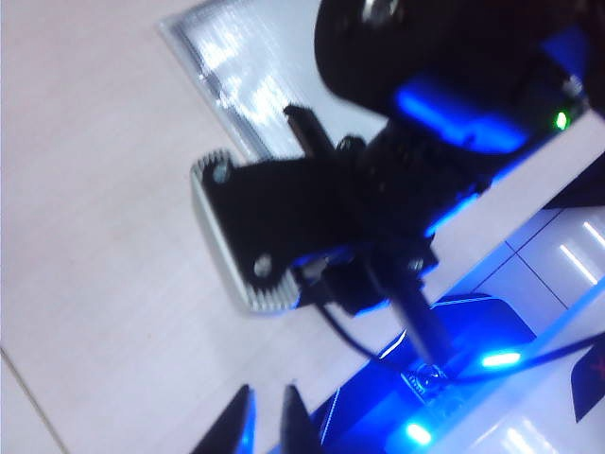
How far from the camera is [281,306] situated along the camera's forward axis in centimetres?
16.2

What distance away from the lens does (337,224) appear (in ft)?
0.636

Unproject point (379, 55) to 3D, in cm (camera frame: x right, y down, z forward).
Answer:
(2.0, -5.1, 12.6)

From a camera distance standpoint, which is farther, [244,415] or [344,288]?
[344,288]

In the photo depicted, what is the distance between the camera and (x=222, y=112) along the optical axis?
0.334 m

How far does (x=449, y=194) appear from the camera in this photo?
18.5 cm

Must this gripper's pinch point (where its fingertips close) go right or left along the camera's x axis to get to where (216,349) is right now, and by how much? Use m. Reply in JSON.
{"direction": "left", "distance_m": 0.054}

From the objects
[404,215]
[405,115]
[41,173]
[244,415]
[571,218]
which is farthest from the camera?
[571,218]

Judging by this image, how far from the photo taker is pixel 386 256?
0.209 metres

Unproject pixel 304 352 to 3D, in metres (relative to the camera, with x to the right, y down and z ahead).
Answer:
(-0.004, 0.084, 0.292)

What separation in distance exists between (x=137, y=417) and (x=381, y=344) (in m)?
0.165

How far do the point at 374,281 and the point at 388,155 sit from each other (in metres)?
0.065

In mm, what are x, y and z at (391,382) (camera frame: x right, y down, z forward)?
(161, 306, 852)

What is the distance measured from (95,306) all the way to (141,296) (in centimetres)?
3.0

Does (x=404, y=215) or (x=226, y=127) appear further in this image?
(x=226, y=127)

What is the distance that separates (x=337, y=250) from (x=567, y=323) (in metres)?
0.220

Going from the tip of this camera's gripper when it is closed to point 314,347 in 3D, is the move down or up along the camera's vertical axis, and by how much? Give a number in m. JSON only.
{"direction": "down", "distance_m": 0.044}

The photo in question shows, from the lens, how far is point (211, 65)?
34.4cm

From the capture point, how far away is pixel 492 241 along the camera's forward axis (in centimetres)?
32.0

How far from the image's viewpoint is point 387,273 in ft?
0.690

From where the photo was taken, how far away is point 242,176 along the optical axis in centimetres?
17.8

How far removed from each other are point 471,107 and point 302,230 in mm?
81

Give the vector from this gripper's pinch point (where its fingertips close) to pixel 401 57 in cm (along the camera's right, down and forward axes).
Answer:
(3.5, -8.6, 2.6)

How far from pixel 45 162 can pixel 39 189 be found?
0.070 feet

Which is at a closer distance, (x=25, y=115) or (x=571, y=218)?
(x=25, y=115)

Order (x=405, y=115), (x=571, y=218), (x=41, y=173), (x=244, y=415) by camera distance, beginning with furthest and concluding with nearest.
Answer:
1. (x=571, y=218)
2. (x=41, y=173)
3. (x=405, y=115)
4. (x=244, y=415)

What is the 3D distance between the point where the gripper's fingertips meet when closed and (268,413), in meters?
0.204
